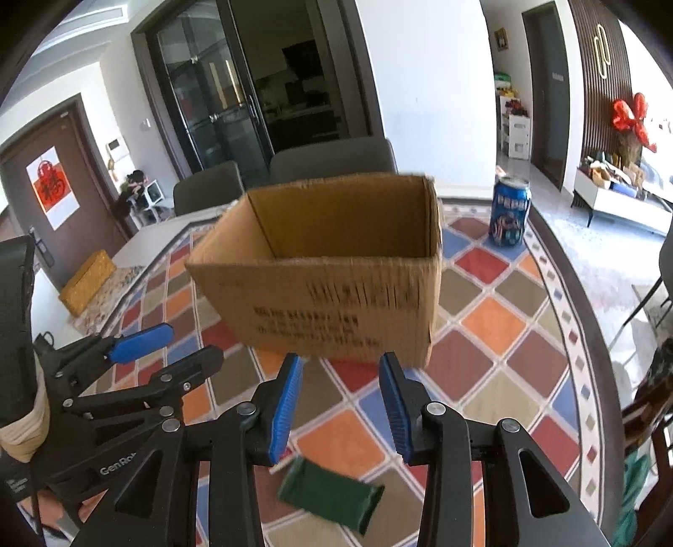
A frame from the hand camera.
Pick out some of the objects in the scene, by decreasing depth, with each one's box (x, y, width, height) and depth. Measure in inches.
- dark gray chair: [173, 161, 71, 55], 32.7 in
- dark gray chair: [270, 137, 127, 47], 24.2 in
- blue pepsi can: [490, 176, 41, 71], 11.6 in
- brown cardboard box: [186, 174, 256, 193], 6.6 in
- green rectangular package: [278, 457, 106, 78], 6.4 in

